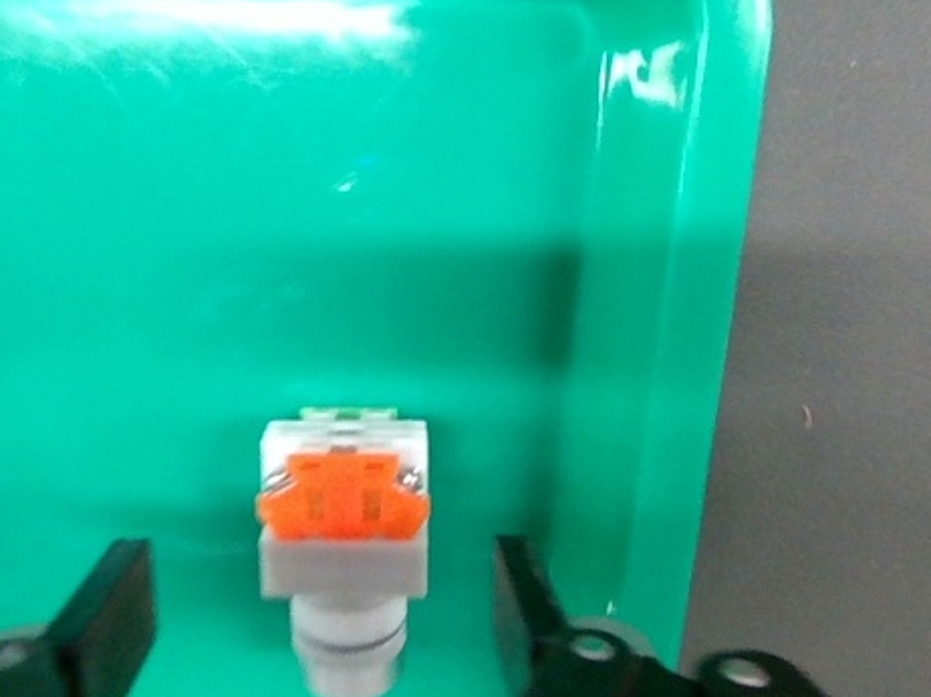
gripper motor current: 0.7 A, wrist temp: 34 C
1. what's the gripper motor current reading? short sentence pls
The gripper motor current is 0.7 A.
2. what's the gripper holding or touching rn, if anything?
It doesn't appear to be holding anything; the jaws are open with a gap on both sides of the part between them.
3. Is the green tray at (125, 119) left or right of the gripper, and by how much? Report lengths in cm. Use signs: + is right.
-4.6
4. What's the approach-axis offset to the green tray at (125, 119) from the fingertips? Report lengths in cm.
2.3
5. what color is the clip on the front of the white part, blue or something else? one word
Orange
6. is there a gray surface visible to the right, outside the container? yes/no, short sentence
Yes, a gray surface is visible along the right side.
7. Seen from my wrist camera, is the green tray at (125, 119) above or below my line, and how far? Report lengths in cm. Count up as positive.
10.4
